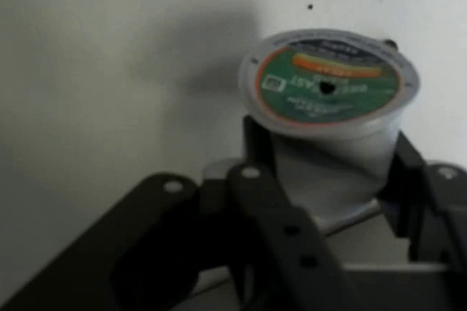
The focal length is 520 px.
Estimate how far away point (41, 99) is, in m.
0.203
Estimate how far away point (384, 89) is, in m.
0.142
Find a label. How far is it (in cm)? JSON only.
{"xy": [326, 82], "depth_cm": 14.7}
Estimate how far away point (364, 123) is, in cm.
13.3
